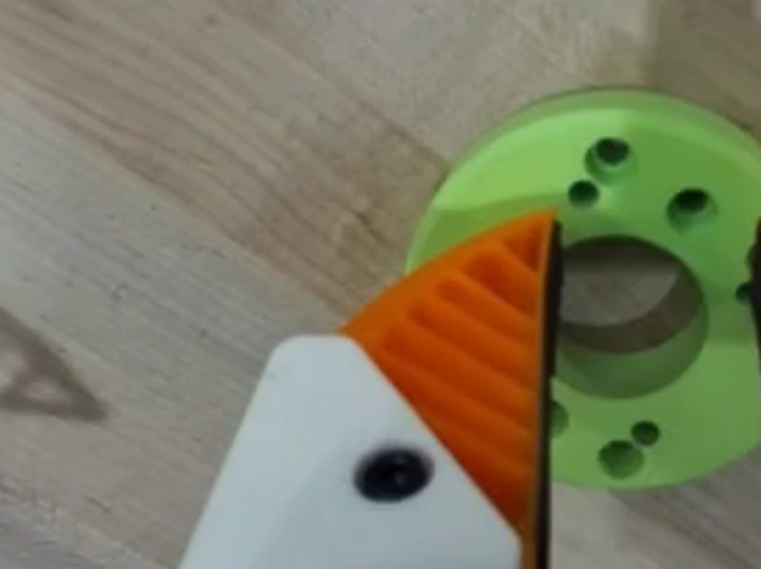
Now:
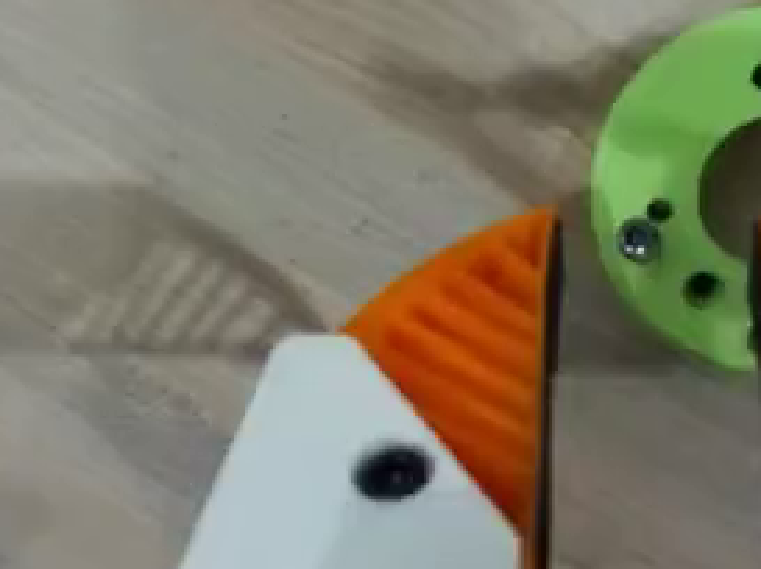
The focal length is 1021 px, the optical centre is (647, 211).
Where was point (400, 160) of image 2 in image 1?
[155, 227]
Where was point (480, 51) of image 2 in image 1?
[247, 119]
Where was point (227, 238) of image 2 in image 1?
out of view
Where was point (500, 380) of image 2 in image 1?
on the gripper
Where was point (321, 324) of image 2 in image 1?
[77, 382]
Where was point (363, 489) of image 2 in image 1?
on the gripper
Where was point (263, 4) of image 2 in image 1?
out of view
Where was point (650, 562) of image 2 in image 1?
out of view
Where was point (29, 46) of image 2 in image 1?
out of view
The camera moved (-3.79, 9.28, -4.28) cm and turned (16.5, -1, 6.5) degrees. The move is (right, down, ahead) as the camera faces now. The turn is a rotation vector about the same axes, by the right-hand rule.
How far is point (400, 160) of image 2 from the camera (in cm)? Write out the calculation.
Same point in image 1: (155, 227)
Lens distortion: small
With the camera's turn undone = (155, 227) rotated by (-16.5, 1, -6.5) degrees = (173, 588)
Parallax in y = 588 − 160 = 428 px
Pixels from centre = 588 − 211 = 377 px
Depth = (focal length × move down − pixels from centre × move ahead) / parallax = (1021 × 9.28 − 377 × (-4.28)) / 428 = (9474.88 − (-1613.56)) / 428 = 11088.44 / 428 = 25.9 cm
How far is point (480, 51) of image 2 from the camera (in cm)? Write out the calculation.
Same point in image 1: (247, 119)
Lens distortion: small
With the camera's turn undone = (247, 119) rotated by (-16.5, 1, -6.5) degrees = (268, 461)
Parallax in y = 461 − 51 = 410 px
Pixels from centre = 461 − 211 = 250 px
Depth = (focal length × move down − pixels from centre × move ahead) / parallax = (1021 × 9.28 − 250 × (-4.28)) / 410 = (9474.88 − (-1070)) / 410 = 10544.88 / 410 = 25.7 cm
